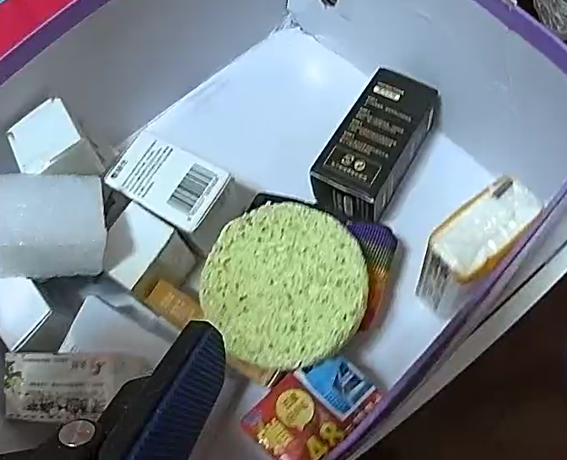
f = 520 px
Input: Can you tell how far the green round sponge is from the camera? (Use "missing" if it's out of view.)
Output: around 9.3 in
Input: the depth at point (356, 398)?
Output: around 9.0 in
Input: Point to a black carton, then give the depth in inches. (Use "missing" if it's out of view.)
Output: (375, 145), 10.7 in
